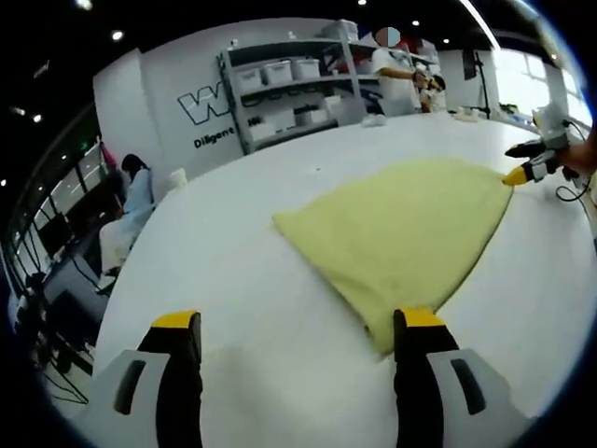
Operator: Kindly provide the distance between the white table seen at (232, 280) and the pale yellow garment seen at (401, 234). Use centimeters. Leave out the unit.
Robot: 17.9
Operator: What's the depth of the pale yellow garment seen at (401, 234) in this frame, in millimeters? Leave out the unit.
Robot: 181
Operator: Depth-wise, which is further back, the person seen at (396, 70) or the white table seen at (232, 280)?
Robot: person
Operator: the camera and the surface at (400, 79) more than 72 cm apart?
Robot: Yep
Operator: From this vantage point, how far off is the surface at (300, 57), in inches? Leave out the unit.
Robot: 84.8
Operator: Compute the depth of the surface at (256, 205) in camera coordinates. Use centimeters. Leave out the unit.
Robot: 34.1
